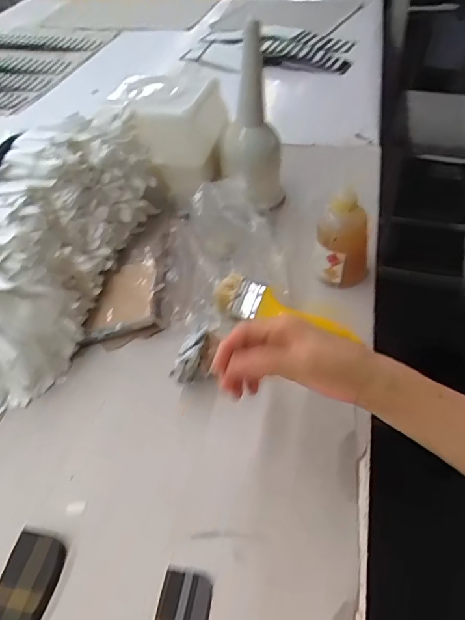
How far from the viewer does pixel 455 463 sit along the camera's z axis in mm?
394

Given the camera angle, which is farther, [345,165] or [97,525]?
[345,165]

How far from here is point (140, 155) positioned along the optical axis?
0.633 m

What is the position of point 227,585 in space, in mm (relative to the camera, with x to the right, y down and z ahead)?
(-4, 218, 368)

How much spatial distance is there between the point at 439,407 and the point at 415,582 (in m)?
0.331

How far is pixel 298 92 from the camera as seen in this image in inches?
44.87

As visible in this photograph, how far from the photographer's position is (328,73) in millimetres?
1043

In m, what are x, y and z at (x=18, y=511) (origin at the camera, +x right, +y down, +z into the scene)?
(-0.194, 0.183, 0.429)

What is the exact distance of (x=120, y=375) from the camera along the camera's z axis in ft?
1.705

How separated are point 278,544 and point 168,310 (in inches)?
11.60

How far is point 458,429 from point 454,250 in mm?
1422

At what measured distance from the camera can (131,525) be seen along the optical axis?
0.406 metres

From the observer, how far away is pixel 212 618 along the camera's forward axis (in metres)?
0.355

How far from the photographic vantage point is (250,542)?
15.29 inches

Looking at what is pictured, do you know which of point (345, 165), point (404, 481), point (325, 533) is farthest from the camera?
point (345, 165)

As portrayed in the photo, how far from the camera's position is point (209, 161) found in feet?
2.149

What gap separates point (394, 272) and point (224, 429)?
1.145 metres

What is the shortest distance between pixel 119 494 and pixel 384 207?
4.585 feet

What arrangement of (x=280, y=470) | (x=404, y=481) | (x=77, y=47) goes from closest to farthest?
(x=280, y=470), (x=404, y=481), (x=77, y=47)

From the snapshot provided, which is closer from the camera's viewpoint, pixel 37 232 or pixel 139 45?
pixel 37 232

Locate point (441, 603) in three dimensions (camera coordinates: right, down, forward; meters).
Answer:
(0.257, 0.359, 0.562)

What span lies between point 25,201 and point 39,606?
381 millimetres

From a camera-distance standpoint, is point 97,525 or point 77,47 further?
point 77,47
